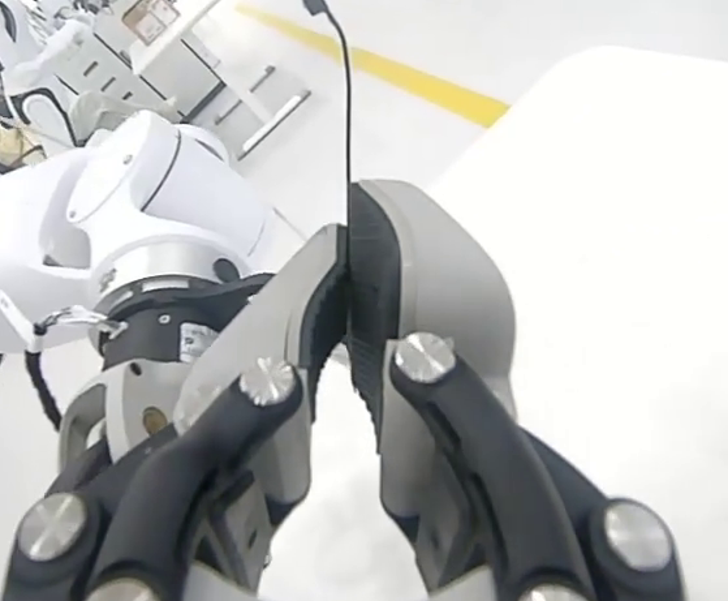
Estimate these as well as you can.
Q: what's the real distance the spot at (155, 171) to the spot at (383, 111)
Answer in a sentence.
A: My estimate is 196.2 cm.
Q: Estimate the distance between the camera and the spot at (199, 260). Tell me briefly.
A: 26.3 cm.
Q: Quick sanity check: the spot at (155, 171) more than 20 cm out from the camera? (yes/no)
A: Yes.
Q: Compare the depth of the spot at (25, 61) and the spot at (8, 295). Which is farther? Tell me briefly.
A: Probably the spot at (25, 61).
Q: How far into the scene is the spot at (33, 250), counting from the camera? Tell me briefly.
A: Estimated at 29.3 cm.
